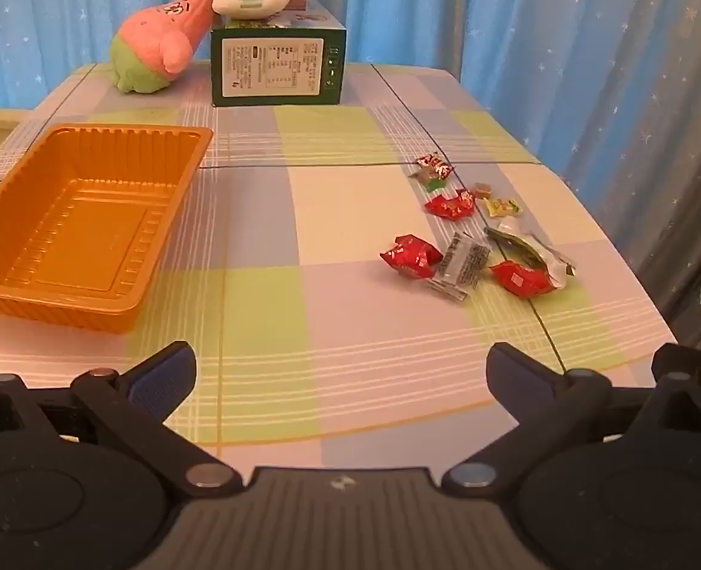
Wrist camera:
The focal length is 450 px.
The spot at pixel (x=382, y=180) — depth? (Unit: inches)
Around 21.3 in.
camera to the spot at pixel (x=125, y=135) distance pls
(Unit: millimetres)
Estimated at 445 mm.
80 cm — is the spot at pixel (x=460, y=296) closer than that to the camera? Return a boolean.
true
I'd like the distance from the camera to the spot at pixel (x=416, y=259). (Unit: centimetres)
40.1 cm.
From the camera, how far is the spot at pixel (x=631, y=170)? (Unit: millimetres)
That's 1053 mm.
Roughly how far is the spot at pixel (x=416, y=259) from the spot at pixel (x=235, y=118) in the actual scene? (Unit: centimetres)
Looks like 37.6 cm.
